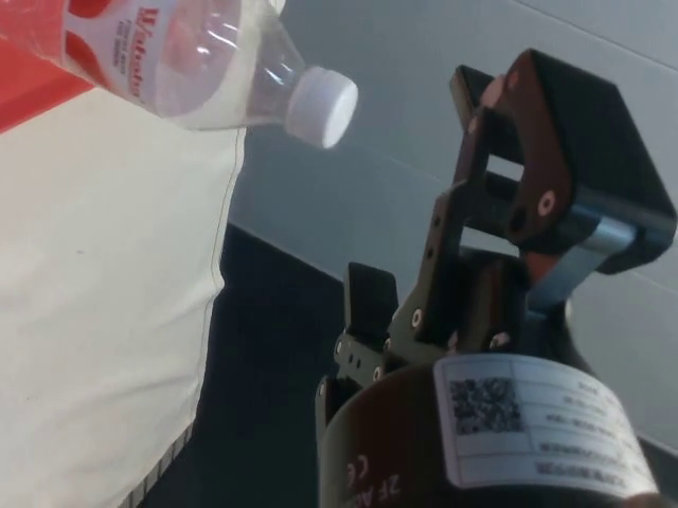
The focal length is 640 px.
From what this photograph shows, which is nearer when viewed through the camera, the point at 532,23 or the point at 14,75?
the point at 14,75

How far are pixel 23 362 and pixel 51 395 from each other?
87 millimetres

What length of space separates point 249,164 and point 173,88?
0.973m

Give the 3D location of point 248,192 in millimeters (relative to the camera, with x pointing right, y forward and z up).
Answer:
(-182, 1265, 144)

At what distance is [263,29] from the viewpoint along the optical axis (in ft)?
0.877

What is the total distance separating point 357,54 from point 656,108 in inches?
17.93

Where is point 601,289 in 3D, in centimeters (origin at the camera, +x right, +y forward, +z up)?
(43.9, 109.4, -4.1)

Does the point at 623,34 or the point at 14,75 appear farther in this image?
the point at 623,34

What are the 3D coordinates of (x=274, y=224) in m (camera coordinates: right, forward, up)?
(-0.132, 1.290, 0.081)

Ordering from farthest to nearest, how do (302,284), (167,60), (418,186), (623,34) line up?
(302,284), (418,186), (623,34), (167,60)

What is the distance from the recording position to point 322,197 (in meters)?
1.222

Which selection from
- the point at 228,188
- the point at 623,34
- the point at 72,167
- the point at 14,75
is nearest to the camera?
the point at 14,75

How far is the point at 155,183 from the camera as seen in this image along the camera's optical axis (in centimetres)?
64.4

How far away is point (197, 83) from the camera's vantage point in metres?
0.267

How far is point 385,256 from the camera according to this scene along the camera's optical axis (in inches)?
49.16

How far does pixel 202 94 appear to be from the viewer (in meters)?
0.271

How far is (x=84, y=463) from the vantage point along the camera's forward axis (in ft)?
2.667

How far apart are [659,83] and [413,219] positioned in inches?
17.62

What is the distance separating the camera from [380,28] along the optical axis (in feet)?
3.313

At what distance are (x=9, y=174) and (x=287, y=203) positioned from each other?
32.02 inches

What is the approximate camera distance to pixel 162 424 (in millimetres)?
1026

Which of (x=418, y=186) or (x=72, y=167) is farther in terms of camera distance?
(x=418, y=186)

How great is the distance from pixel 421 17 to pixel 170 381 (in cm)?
66.6
